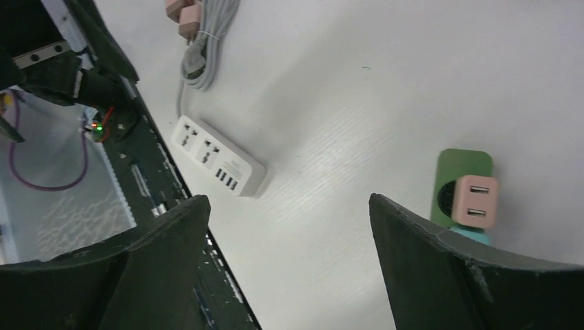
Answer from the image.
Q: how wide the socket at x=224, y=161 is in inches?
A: 2.0 in
